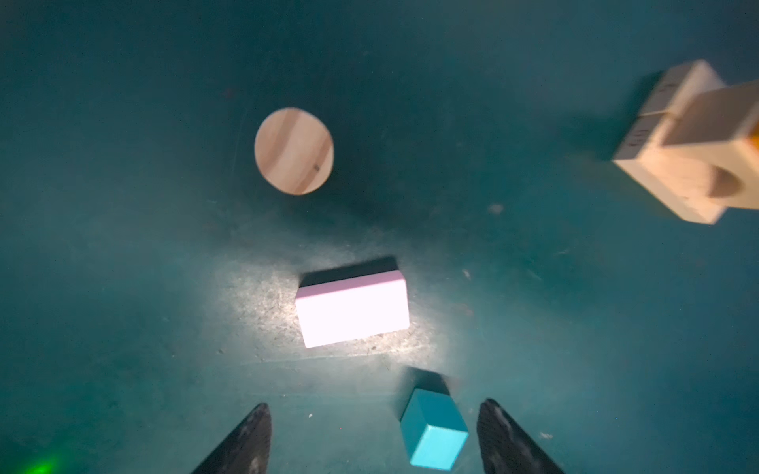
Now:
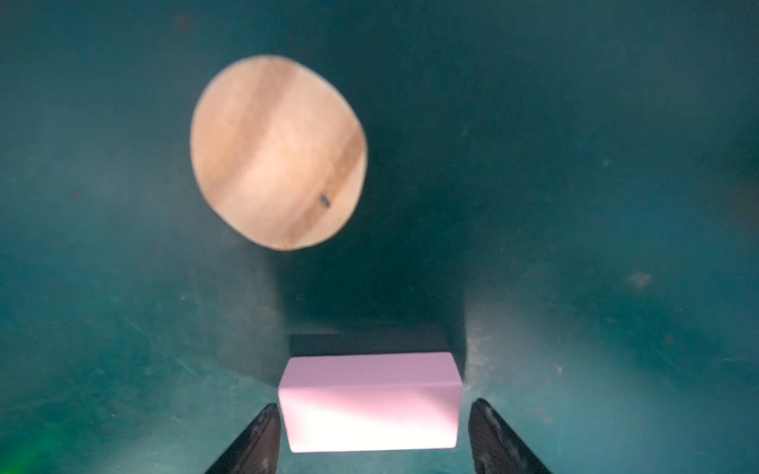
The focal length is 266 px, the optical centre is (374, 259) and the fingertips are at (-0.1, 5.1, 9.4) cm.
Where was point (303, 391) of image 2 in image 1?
[310, 299]
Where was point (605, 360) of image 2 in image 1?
[491, 262]
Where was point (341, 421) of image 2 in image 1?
[337, 312]
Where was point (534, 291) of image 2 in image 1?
[439, 223]
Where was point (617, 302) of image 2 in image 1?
[487, 224]
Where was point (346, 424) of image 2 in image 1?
[340, 315]
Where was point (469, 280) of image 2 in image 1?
[401, 220]
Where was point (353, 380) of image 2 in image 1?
[341, 286]
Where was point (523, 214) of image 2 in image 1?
[423, 177]
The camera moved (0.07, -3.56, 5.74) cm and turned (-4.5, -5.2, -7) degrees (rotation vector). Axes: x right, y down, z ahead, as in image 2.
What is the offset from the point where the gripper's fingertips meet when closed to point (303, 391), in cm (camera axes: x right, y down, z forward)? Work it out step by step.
Same point in image 1: (310, 299)
Lens distortion: small
With the camera's turn undone = (310, 299) rotated by (4.5, 5.2, 7) degrees = (332, 271)
Parallax in y = 271 - 391 = -120 px
Pixels from centre = 271 - 259 = 12 px
Depth = (focal length * move down - pixels from centre * move ahead) / parallax = (266 * (-3.56) - 12 * 5.74) / (-120) = (-946.96 - 68.88) / (-120) = -1015.84 / (-120) = 8.5 cm
Right of the camera ~ -2.3 cm
Down from the camera ~ 3.9 cm
From the fingertips = (right, down, depth) - fingertips = (-2.3, 3.9, 8.5) - (-0.1, 5.1, 9.4) = (-2.2, -1.2, -0.9) cm
Between the fingers? maybe
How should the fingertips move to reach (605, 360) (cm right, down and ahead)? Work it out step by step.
Same point in image 1: (491, 262)
Lens distortion: small
With the camera's turn undone = (491, 262) rotated by (4.5, 5.2, 7) degrees = (521, 257)
Parallax in y = 257 - 360 = -103 px
Pixels from centre = 257 - 259 = -2 px
Depth = (focal length * move down - pixels from centre * move ahead) / parallax = (266 * (-3.56) - (-2) * 5.74) / (-103) = (-946.96 - (-11.48)) / (-103) = -935.48 / (-103) = 9.1 cm
Right of the camera ~ 7.9 cm
Down from the camera ~ 3.2 cm
From the fingertips = (right, down, depth) - fingertips = (7.9, 3.2, 9.1) - (-0.1, 5.1, 9.4) = (8.0, -1.9, -0.3) cm
Between the fingers? no
